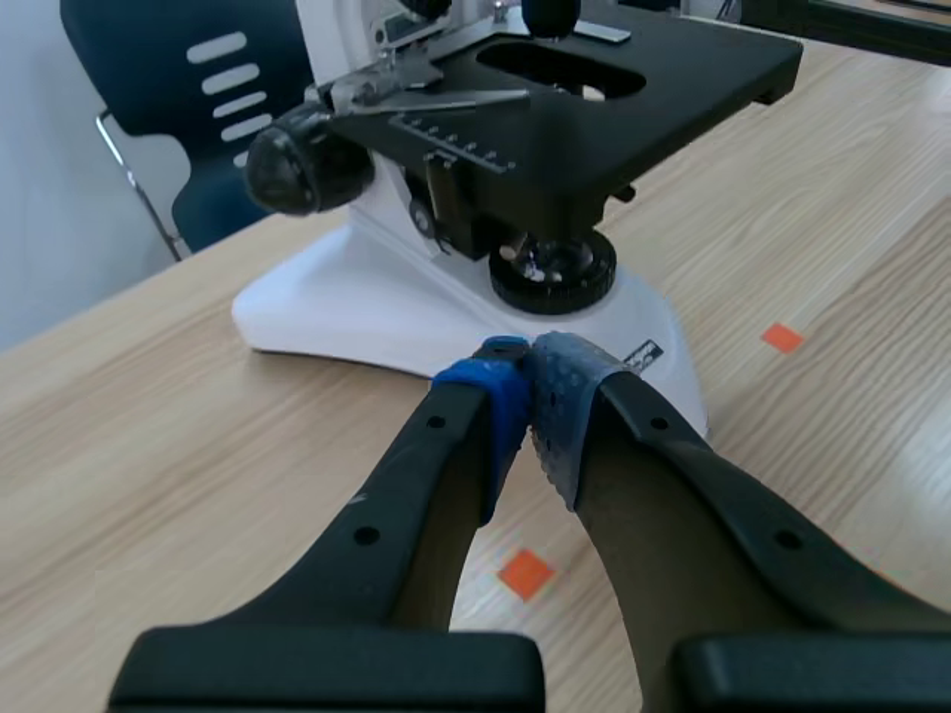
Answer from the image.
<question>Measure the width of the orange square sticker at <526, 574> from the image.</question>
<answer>Approx. 0.8 inches.</answer>
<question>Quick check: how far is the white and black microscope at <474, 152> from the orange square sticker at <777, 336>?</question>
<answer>Approx. 10.0 inches.</answer>
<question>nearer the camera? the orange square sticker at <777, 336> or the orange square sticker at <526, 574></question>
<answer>The orange square sticker at <526, 574>.</answer>
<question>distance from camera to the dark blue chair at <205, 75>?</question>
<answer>Approx. 41.0 inches.</answer>
